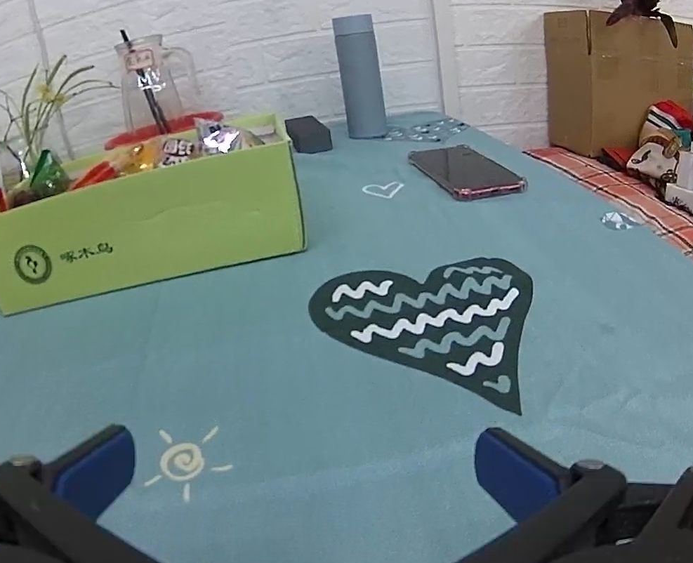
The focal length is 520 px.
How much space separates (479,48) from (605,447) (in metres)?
0.817

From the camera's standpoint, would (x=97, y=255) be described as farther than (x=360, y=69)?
No

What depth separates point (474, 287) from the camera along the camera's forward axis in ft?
1.106

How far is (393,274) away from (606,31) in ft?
2.160

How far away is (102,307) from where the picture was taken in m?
0.381

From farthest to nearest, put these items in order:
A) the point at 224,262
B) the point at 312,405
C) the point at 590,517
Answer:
the point at 224,262
the point at 312,405
the point at 590,517

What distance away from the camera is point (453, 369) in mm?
271

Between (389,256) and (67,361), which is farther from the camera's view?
(389,256)

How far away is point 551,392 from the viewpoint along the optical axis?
24.5 centimetres

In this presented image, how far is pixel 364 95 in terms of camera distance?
72.5 centimetres

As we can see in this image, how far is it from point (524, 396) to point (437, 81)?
750 mm

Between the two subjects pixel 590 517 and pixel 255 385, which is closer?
pixel 590 517

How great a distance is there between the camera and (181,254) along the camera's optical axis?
1.306ft

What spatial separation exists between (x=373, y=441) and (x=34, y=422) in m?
0.200

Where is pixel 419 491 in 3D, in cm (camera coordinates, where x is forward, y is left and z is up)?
(20.4, -3.1, -8.7)

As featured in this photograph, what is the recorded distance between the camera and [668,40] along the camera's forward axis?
0.707m

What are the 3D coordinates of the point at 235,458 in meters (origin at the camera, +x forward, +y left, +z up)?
(0.231, 0.051, -0.083)

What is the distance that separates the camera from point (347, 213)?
1.575 feet

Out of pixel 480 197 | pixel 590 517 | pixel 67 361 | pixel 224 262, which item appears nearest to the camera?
pixel 590 517

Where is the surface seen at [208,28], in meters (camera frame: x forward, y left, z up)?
(0.771, 0.220, 0.420)

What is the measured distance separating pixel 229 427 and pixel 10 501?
7.50 inches

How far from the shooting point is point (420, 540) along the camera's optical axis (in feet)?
0.600

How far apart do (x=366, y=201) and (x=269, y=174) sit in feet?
0.473
